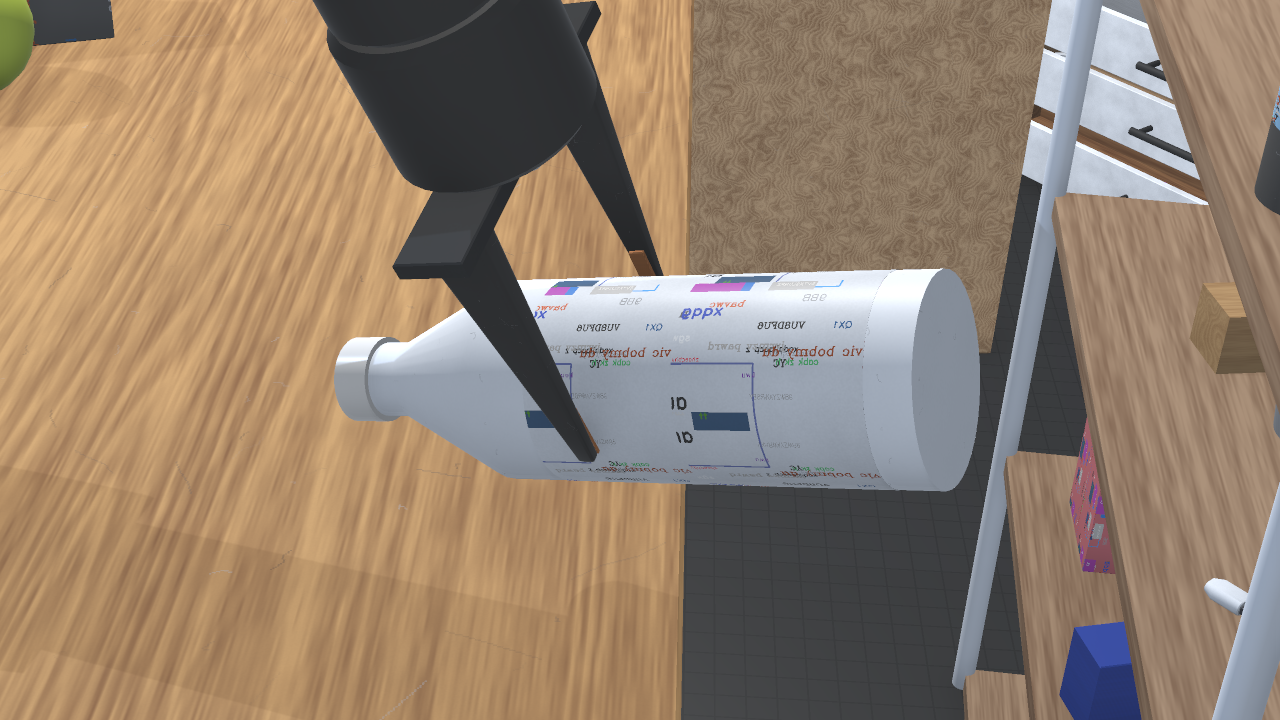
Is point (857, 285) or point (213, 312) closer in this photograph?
point (857, 285)

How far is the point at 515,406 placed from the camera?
598 millimetres

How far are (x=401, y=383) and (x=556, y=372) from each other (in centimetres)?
9.6

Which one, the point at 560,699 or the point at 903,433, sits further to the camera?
the point at 560,699

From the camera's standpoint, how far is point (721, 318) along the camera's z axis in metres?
0.57

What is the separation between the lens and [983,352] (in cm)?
229.2

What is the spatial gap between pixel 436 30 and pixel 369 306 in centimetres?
38.9

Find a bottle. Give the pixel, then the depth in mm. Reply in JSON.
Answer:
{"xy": [706, 380], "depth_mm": 566}

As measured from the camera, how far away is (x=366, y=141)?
3.316 ft

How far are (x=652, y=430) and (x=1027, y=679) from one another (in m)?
0.90

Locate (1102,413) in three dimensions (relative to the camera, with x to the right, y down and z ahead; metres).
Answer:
(0.305, 0.035, 1.227)

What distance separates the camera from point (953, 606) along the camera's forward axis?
1.88 meters

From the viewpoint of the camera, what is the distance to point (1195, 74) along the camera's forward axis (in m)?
1.06

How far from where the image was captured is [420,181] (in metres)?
0.53

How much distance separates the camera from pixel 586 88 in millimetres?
525

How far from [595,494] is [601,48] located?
0.46 meters

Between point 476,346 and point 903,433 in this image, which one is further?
point 476,346

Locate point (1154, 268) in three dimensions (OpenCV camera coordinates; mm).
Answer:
(387, -69, 1400)
